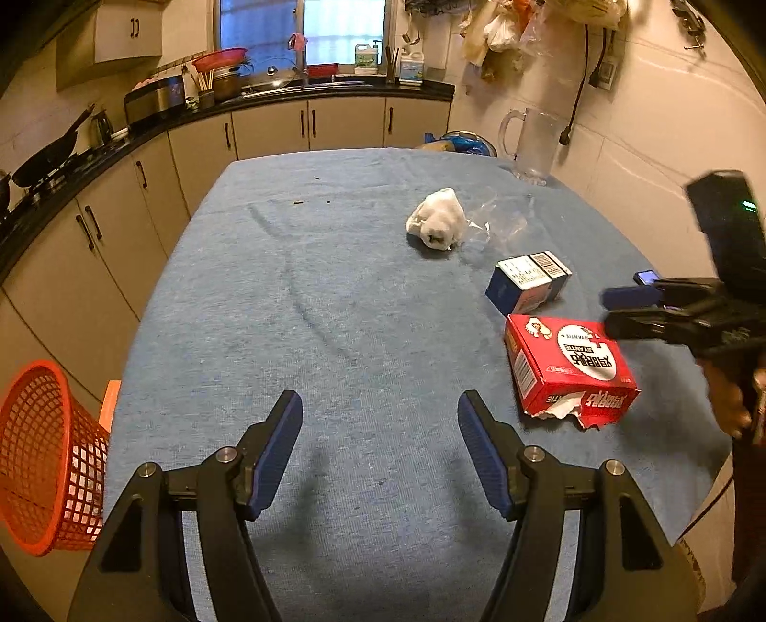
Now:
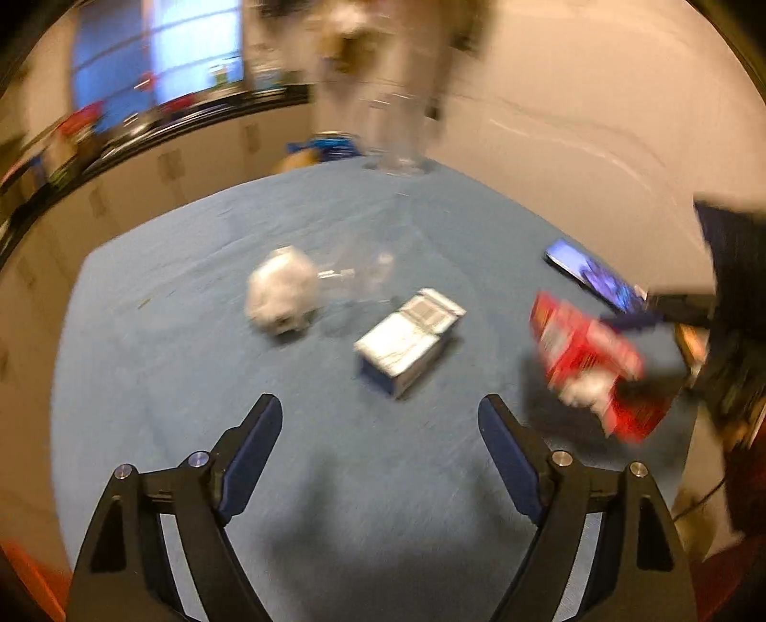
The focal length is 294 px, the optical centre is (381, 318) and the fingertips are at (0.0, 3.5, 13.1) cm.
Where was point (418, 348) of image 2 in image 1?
[539, 281]
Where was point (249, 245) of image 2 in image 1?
[397, 191]
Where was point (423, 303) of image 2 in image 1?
[544, 257]
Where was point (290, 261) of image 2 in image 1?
[452, 197]
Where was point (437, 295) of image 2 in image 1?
[554, 257]
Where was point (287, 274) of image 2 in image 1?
[450, 204]
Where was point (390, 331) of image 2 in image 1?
[521, 264]
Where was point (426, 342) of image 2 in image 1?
[545, 280]
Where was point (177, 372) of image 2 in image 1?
[326, 254]
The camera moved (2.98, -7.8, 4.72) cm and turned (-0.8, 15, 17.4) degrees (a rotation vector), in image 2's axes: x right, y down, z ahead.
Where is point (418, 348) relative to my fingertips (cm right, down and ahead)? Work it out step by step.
In image 1: (539, 281)
Lens distortion: too large to triangulate
Estimated depth: about 18.1 cm
Right of the camera = (x - centre x) * depth / focal length = (418 - 381) * 18.1 / 294 = 2.3 cm
Down from the camera = (y - centre y) * depth / focal length = (348 - 318) * 18.1 / 294 = 1.8 cm
From the fingertips = (right, down, depth) - fingertips = (2.3, 1.8, 18.1) - (0.0, 3.5, 13.1) = (2.3, -1.7, 5.0) cm
Is that point where the fingertips would close? no
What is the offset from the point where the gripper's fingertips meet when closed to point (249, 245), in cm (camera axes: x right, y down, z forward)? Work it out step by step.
In image 1: (397, 191)
Lens distortion: too large to triangulate
Estimated depth: about 30.6 cm
Right of the camera: about -15.2 cm
Down from the camera: about -8.4 cm
From the fingertips = (right, down, depth) - fingertips = (-15.2, -8.4, 30.6) - (0.0, 3.5, 13.1) = (-15.2, -11.9, 17.5) cm
Is that point where the fingertips would close? no
